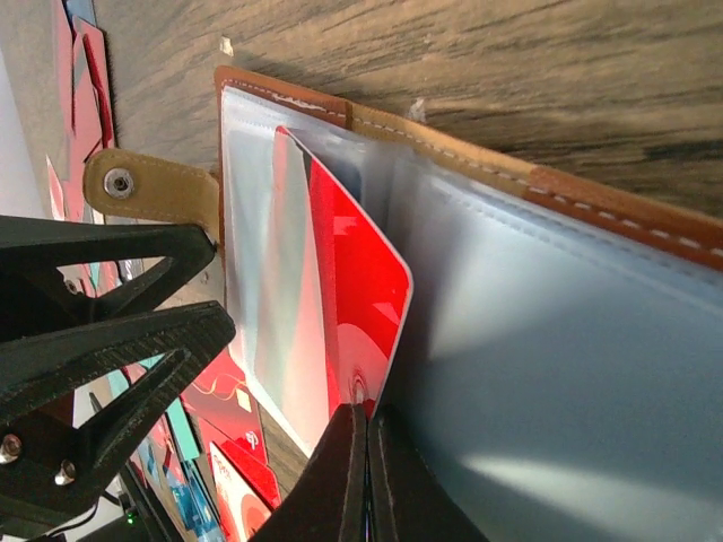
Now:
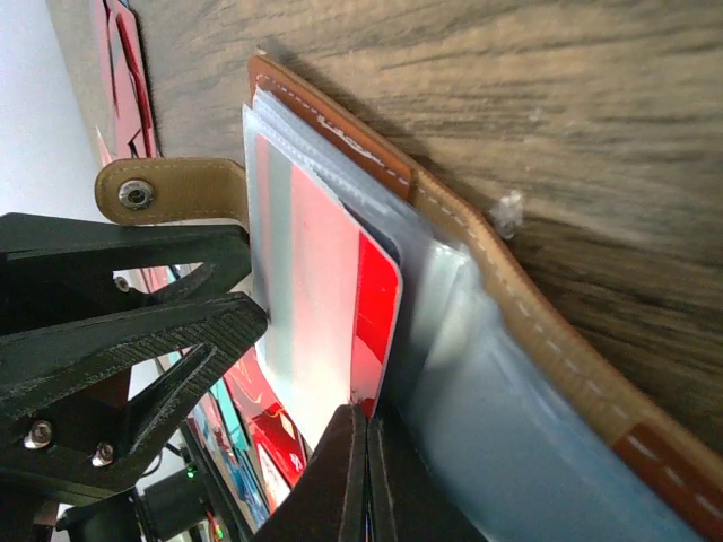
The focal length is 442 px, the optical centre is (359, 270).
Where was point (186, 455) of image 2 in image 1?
[126, 502]
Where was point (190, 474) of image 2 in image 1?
[130, 520]
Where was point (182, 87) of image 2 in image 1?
[148, 90]
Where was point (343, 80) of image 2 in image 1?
[294, 47]
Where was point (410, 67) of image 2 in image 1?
[344, 24]
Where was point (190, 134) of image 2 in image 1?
[153, 133]
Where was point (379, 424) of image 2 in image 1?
on the gripper
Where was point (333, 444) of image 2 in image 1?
on the gripper
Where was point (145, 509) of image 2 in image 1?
out of view
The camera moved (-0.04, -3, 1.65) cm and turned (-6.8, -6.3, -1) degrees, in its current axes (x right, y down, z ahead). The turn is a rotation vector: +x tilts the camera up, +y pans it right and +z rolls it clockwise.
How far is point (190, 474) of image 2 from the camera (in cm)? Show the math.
Match in image 1: (130, 520)
Lens distortion: small
Without the rotation = (130, 520) rotated by (6.8, 6.3, 1) degrees = (196, 442)
Disparity in y = 442 - 474 = -32 px
Pixels from centre = 442 - 270 = 172 px
Depth = (focal length × move down - pixels from centre × move ahead) / disparity = (442 × (-3) - 172 × 1.65) / (-32) = (-1326 - 283.8) / (-32) = -1609.8 / (-32) = 50.3 cm
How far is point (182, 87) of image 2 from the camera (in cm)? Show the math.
Match in image 1: (148, 90)
Lens distortion: small
Without the rotation = (148, 90) rotated by (6.8, 6.3, 1) degrees = (199, 32)
Disparity in y = 32 - 87 = -55 px
Pixels from centre = 32 - 270 = -238 px
Depth = (focal length × move down - pixels from centre × move ahead) / disparity = (442 × (-3) - (-238) × 1.65) / (-55) = (-1326 - (-392.7)) / (-55) = -933.3 / (-55) = 17.0 cm
